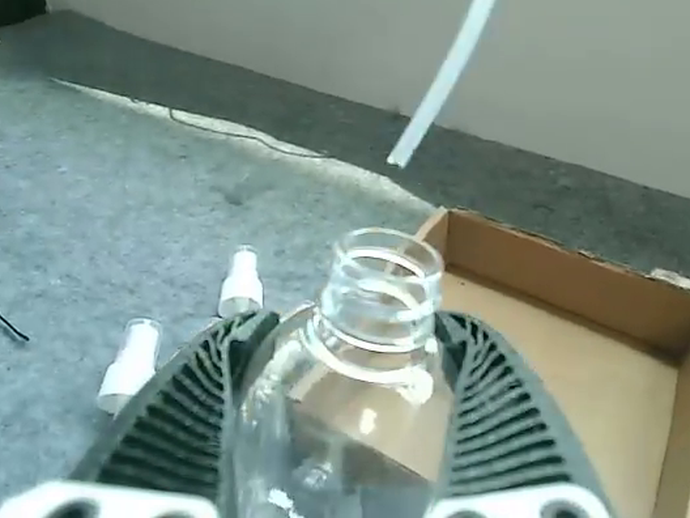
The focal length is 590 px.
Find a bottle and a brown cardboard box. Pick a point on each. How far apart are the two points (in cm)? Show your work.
Bottle: at (348, 397), depth ≈ 9.9 cm
Brown cardboard box: at (626, 347), depth ≈ 31.2 cm
Difference in the image plane ≈ 14.5 cm
Depth difference = 31.2 − 9.9 = 21.3 cm
Total distance = √(difference in the image plane² + depth difference²) = √(14.5² + 21.3²) = 25.8 cm
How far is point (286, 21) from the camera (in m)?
0.53
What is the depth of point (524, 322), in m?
0.32
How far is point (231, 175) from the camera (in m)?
0.43
